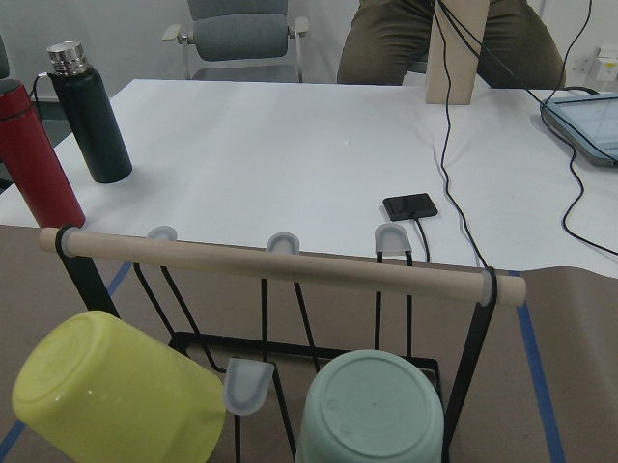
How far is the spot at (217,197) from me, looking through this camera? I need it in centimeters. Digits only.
74.7
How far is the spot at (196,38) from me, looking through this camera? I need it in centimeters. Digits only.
193.9
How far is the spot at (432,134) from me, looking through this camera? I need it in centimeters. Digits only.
87.6
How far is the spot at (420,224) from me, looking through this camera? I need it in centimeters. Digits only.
67.4
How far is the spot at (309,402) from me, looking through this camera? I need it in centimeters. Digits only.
19.3
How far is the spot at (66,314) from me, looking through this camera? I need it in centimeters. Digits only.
43.4
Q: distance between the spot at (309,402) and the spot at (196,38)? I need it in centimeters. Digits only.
203.3
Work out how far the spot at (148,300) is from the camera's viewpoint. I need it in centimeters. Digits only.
44.7
